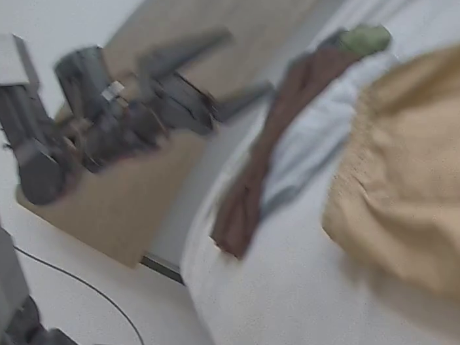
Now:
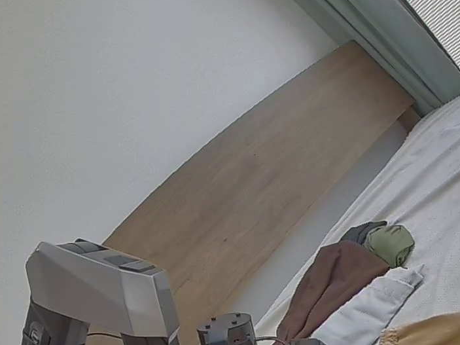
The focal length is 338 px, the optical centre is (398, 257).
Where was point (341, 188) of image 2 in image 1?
[311, 16]
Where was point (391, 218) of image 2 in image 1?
[367, 24]
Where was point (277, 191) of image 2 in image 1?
[241, 23]
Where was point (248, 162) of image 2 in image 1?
out of view
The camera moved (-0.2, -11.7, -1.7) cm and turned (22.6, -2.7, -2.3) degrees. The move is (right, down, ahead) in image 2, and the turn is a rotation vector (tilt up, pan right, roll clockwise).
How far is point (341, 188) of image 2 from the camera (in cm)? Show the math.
Same point in image 1: (311, 16)
Lens distortion: too large to triangulate
Estimated depth: about 119.9 cm
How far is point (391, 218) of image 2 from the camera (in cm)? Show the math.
Same point in image 1: (367, 24)
Lens distortion: too large to triangulate
Estimated depth: about 79.2 cm
